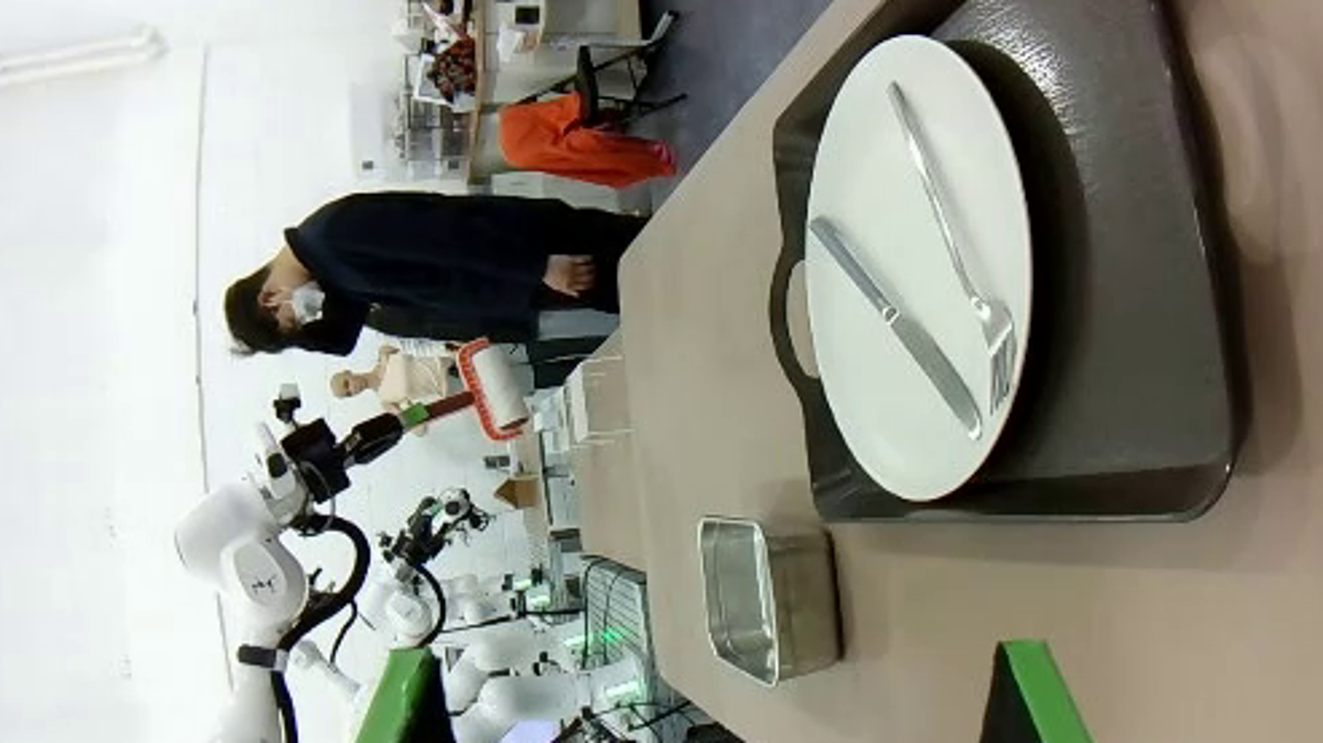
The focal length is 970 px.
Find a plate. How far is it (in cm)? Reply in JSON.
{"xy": [897, 422], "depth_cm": 56.5}
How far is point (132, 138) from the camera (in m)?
3.869
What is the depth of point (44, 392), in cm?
363.8
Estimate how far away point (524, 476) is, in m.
4.347
